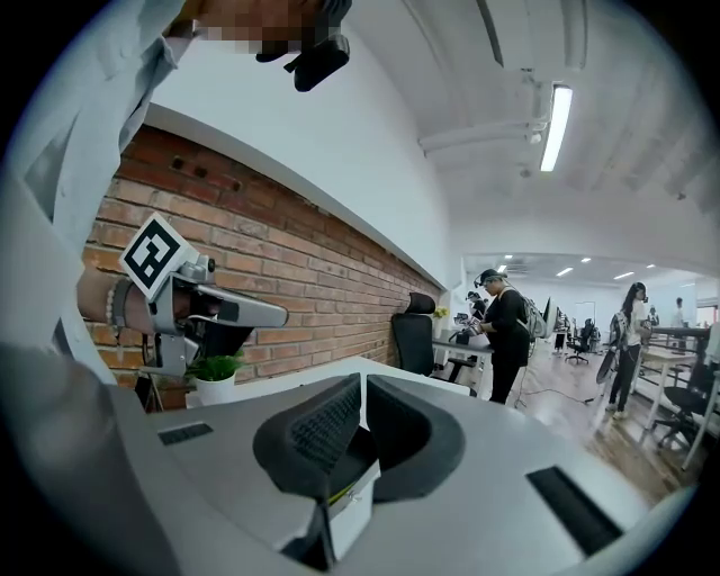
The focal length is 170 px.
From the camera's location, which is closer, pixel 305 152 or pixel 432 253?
pixel 305 152

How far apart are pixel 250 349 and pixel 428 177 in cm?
231.6

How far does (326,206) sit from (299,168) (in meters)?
0.218

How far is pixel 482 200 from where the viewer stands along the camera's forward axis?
2.647 metres

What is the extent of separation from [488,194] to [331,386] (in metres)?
3.859

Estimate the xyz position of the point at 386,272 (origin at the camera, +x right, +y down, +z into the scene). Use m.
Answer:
(0.178, -0.118, 1.253)

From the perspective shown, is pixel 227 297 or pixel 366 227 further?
pixel 366 227

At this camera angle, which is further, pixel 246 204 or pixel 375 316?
pixel 375 316

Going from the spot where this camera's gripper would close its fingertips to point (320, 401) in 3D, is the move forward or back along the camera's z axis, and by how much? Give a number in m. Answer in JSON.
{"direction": "back", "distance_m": 0.034}

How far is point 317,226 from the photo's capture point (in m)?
0.725

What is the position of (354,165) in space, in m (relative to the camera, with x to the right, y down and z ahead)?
(-0.035, -0.569, 0.689)

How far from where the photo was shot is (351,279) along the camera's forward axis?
93.1cm

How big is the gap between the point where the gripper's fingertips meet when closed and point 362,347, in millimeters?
998

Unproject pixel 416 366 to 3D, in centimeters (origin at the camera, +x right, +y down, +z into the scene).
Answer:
(46.3, 66.2, 134.6)

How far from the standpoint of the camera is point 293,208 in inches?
24.26

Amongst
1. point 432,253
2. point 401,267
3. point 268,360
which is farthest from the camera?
point 432,253

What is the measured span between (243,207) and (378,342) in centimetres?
111.9

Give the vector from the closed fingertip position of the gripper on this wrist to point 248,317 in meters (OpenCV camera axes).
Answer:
(-0.114, -0.022, 0.053)

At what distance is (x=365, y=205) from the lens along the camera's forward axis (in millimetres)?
763

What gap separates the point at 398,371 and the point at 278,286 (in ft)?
2.205

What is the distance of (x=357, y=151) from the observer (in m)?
0.694

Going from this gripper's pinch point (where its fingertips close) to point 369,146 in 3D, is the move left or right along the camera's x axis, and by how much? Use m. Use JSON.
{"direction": "right", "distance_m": 0.046}

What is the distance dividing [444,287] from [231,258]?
2.877m

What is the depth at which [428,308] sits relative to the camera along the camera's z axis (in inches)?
57.65

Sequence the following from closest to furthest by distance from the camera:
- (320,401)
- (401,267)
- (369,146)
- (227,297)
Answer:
(320,401) → (227,297) → (369,146) → (401,267)

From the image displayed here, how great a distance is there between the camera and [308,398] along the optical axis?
0.073 metres

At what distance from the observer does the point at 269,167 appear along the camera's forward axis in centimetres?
42.9
